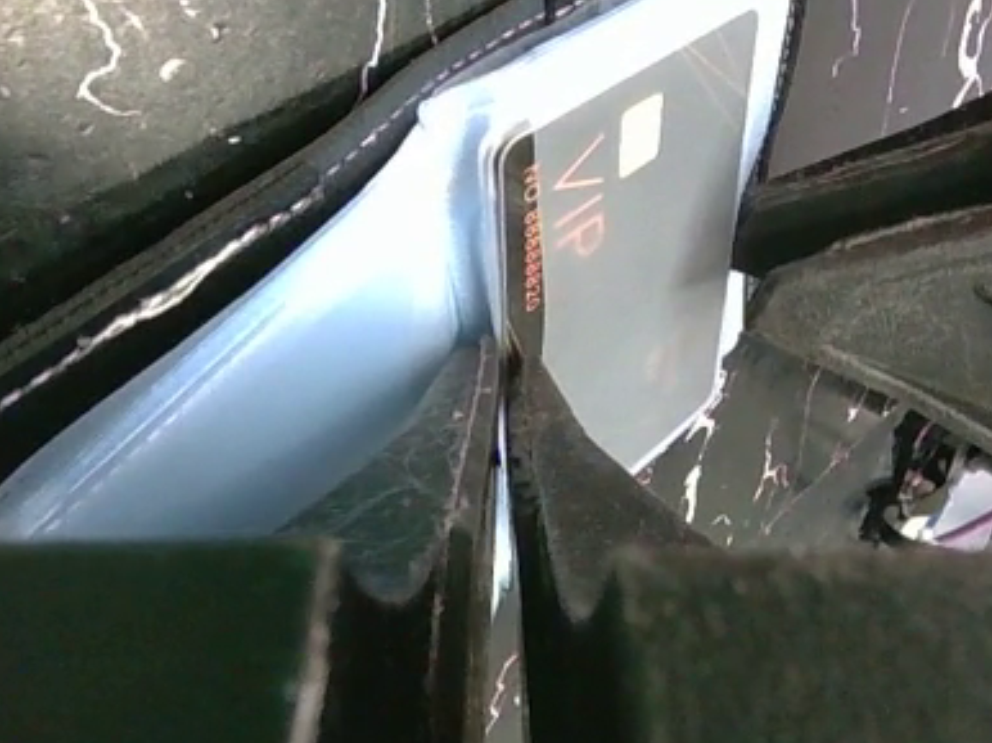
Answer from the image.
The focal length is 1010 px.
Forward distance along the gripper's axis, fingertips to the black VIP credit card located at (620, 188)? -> 0.021 metres.
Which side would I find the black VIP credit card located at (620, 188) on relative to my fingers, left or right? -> Right.
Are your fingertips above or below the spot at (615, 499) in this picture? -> Above.
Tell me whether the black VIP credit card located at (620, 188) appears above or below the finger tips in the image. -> Above.
